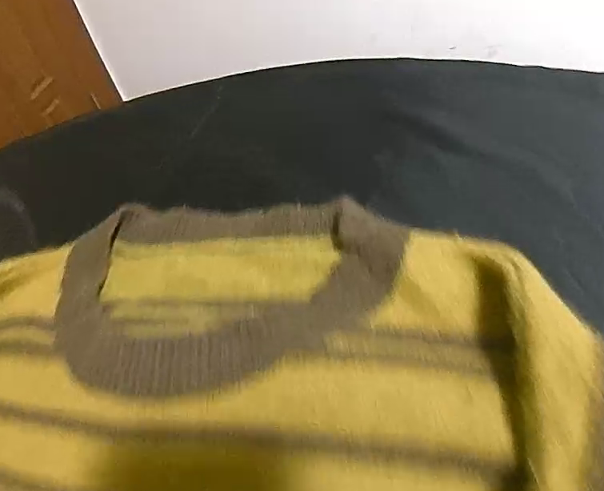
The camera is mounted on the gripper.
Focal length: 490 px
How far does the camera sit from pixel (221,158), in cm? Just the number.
32
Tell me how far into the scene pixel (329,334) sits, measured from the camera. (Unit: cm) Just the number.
20
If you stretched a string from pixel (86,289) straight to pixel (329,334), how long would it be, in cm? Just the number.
15
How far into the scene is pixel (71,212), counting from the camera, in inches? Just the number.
13
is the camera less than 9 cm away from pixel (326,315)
No.
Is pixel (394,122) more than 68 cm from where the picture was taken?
No.
